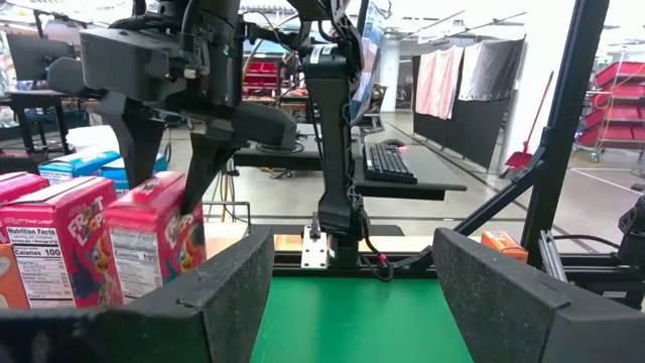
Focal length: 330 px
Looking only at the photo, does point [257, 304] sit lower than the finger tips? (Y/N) Y.
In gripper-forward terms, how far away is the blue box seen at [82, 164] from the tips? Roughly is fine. Still 230 mm.
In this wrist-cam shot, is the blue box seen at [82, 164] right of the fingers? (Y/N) N
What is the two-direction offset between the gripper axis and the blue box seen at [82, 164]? Move the gripper 267 mm left and 42 mm down.
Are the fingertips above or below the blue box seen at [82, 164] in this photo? The fingertips appear below the blue box seen at [82, 164] in the photo.
